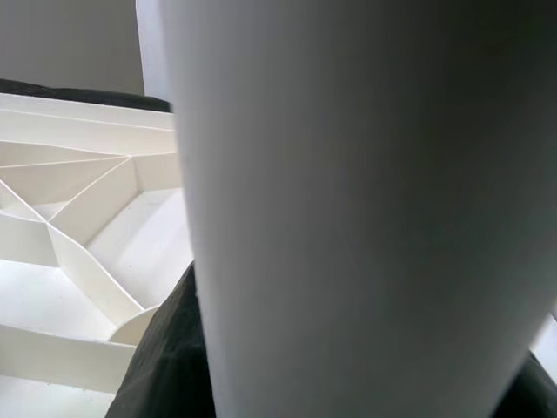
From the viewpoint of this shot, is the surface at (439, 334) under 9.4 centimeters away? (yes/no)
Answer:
yes
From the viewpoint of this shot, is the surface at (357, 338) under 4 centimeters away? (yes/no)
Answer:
no
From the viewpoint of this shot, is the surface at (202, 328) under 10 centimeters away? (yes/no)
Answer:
yes
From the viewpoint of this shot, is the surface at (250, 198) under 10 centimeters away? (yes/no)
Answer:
yes
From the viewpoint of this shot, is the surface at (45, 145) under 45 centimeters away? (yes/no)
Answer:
yes
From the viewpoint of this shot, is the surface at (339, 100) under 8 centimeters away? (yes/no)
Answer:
yes
